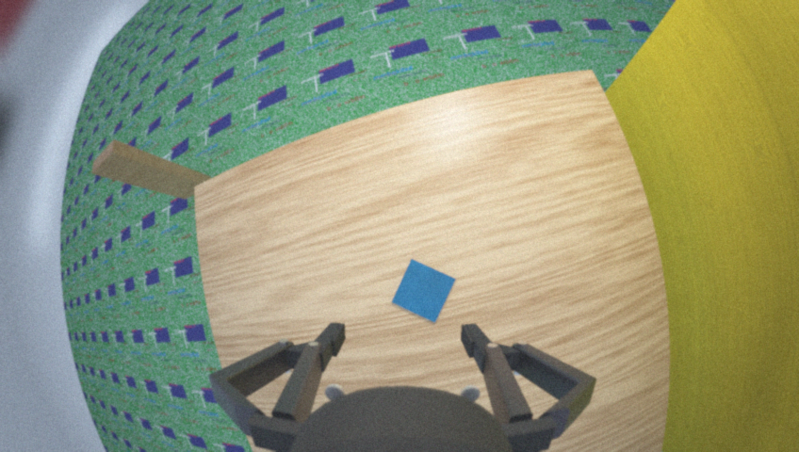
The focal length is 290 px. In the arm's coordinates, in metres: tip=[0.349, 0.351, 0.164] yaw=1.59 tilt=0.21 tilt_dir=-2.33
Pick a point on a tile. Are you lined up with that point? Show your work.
Tile: pixel (423, 290)
Going straight down, the gripper lands at: (429, 290)
Offset right in the image ≈ -0.008 m
Offset up in the image ≈ -0.001 m
Image right, in the arm's axes = (cos(yaw), sin(yaw)) = (cos(1.59), sin(1.59)) = (-0.019, 1.000)
Image up, in the arm's axes = (-sin(yaw), cos(yaw)) = (-1.000, -0.019)
Move = offset right · image right + offset up · image up = -0.008 · (-0.019, 1.000) + (-0.001) · (-1.000, -0.019) = (0.001, -0.008) m
Target = tip + move = (0.349, 0.351) + (0.001, -0.008) = (0.350, 0.343) m
Distance to move = √(0.001² + (-0.008)²) = 0.008 m
Lined up (within 0.02 m)? 0.008 < 0.02, so yes
